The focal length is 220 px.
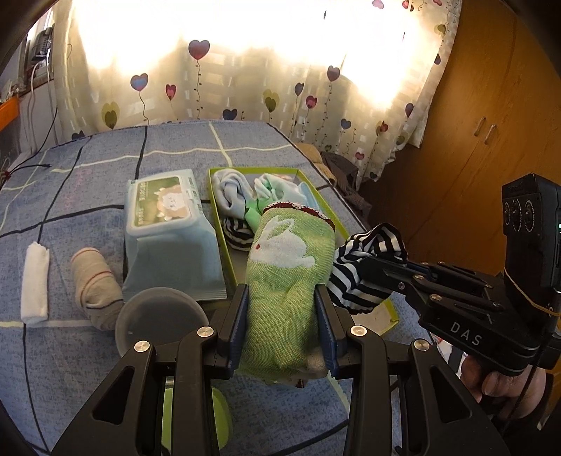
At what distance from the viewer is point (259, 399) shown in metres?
0.15

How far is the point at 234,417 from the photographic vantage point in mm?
129

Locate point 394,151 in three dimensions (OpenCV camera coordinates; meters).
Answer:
(0.529, -0.381, 0.828)

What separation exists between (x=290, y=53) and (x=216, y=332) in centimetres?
68.6

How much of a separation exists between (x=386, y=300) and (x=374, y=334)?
0.17 metres

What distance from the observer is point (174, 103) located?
464mm

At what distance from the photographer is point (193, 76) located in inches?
17.47

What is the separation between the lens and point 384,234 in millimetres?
157

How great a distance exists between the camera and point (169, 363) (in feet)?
0.20

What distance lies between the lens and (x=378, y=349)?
6.5 centimetres

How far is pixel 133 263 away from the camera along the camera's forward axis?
14.1 cm

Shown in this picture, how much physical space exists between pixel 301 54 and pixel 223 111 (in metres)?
0.30

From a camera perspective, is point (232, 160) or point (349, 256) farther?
point (232, 160)

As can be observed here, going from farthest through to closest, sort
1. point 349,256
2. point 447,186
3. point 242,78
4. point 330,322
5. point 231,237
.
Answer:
point 447,186 → point 242,78 → point 231,237 → point 349,256 → point 330,322

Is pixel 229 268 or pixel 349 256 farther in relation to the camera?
pixel 229 268

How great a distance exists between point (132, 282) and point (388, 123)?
94.7 centimetres

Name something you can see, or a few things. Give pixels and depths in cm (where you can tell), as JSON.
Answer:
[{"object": "beige sock", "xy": [93, 284]}, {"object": "grey round lid", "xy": [160, 321], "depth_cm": 12.4}, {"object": "green-rimmed tray", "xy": [216, 210], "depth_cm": 23.7}, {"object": "white rabbit", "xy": [282, 248], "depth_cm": 12.5}, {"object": "striped sock", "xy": [237, 233], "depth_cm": 23.3}, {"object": "white rolled cloth", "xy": [35, 277]}]

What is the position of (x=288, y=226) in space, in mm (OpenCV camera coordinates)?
(6, -6, 136)
